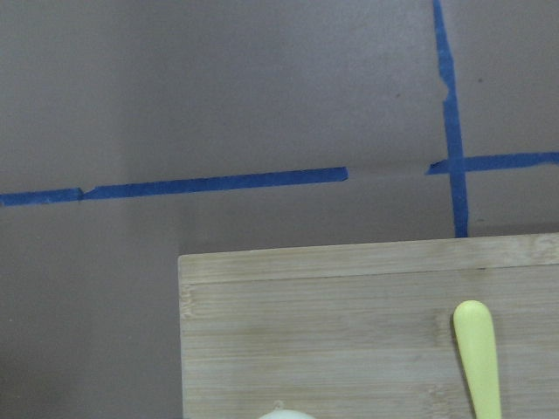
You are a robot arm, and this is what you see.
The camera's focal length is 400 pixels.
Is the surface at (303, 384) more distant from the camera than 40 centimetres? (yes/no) no
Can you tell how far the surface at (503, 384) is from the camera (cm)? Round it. 23
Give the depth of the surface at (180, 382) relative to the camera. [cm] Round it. 27
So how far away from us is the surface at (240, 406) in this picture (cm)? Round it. 25
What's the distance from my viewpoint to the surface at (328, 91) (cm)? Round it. 28
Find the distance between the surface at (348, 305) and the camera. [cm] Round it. 25
